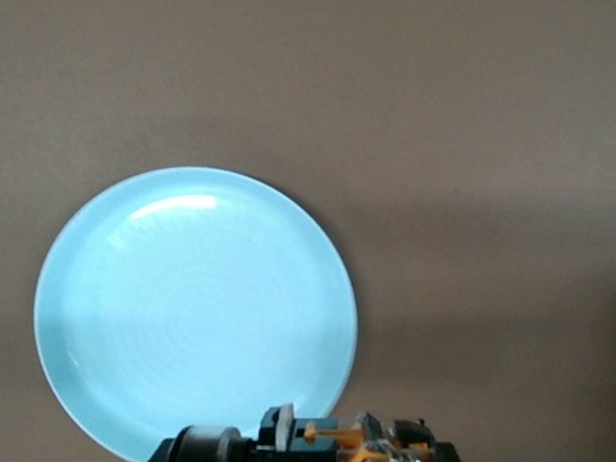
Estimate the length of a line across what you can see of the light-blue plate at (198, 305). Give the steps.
True span ≈ 18.4 cm
Opposite edges: (37, 345), (343, 268)
Apparent span = sqrt((343 - 37)^2 + (345 - 268)^2) = 316 px
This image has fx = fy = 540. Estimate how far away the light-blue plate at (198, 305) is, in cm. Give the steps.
Depth = focal length * true span / apparent span = 540 * 18.4 / 316 = 31.4 cm
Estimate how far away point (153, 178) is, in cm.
30.6
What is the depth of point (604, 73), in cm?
33.1
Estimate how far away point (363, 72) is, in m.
0.32
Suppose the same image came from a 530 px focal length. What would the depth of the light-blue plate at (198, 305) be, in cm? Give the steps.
Depth = focal length * true span / apparent span = 530 * 18.4 / 316 = 30.9 cm
